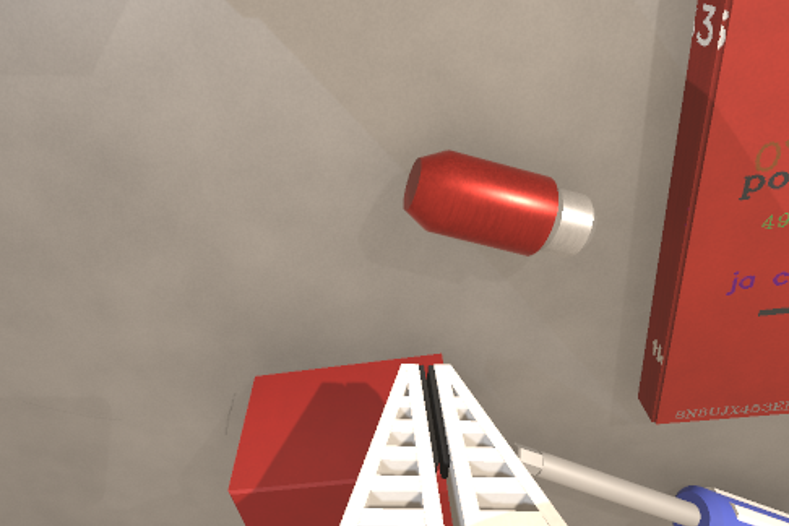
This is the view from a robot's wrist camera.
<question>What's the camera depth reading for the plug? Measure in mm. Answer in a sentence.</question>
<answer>The plug sits 132 millimetres from the camera.</answer>
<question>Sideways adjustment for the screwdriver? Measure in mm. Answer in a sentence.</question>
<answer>The TCP must translate sideways to align with the screwdriver, by 117 millimetres right.</answer>
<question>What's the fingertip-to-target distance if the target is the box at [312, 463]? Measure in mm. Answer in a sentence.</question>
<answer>The box at [312, 463] lies roughly 48 millimetres from the fingertips.</answer>
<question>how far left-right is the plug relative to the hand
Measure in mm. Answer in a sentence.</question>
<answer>For the fingers to line up with the plug, the hand should shift 17 millimetres right.</answer>
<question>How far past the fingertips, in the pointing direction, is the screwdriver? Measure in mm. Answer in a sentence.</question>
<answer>Along the gripper's pointing direction, the screwdriver lies ahead of the fingertips by 18 millimetres.</answer>
